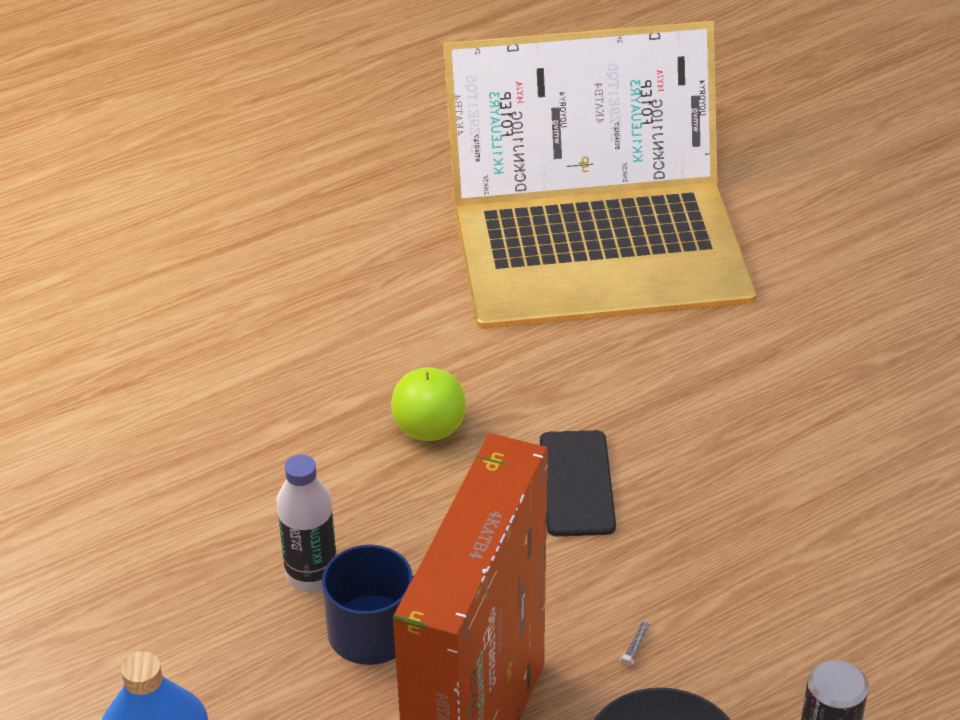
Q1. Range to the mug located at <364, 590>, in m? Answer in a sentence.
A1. Looking through the camera, the mug located at <364, 590> is about 1.94 m away.

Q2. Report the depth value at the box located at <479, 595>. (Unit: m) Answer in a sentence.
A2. The distance from the camera to the box located at <479, 595> is 1.57 m.

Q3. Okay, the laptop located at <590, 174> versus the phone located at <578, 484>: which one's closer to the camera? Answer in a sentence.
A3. For the laptop located at <590, 174> versus the phone located at <578, 484>, closer to the camera is the phone.

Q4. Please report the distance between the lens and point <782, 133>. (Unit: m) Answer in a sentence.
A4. Point <782, 133> is at a depth of 2.52 m.

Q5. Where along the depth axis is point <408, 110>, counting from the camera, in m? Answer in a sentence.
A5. The photo places point <408, 110> at a depth of 2.56 m.

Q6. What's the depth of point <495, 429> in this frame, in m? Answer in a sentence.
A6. Point <495, 429> is at a depth of 2.12 m.

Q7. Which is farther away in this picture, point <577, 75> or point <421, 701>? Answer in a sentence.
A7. Looking at point <577, 75> and point <421, 701>, the one further back is point <577, 75>.

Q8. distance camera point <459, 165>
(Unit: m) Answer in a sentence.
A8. The camera is separated from point <459, 165> by 2.38 m.

